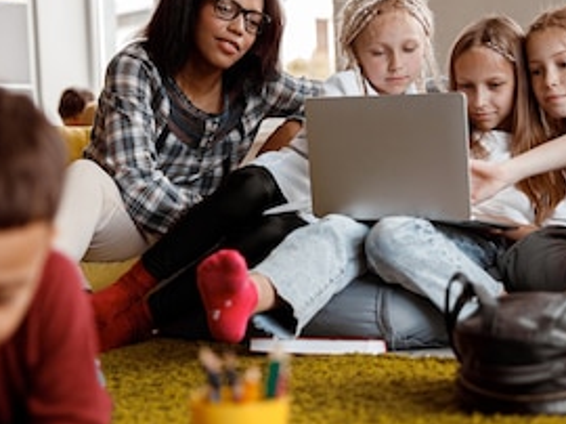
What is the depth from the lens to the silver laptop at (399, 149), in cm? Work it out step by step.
Opposite edges: (307, 157), (469, 157)
Real span across the line of sight ~ 29.4 cm
Apparent span = 469 - 307 = 162 px
Focal length ~ 1420 px
Depth = focal length * real span / apparent span = 1420 * 29.4 / 162 = 257.7 cm
